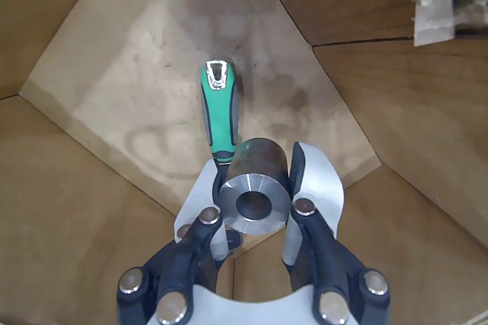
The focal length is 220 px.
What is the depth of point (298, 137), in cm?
22.1
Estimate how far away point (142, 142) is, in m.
0.215
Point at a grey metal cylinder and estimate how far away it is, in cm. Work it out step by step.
Pixel: (254, 200)
Edges: (254, 138), (254, 234)
Size in pixels = 234 - 138 = 96 px
Actual size ≈ 5.1 cm
Depth = focal length × actual size / size in pixels = 220 × 5.1 / 96 = 11.7 cm
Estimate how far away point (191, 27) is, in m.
0.172
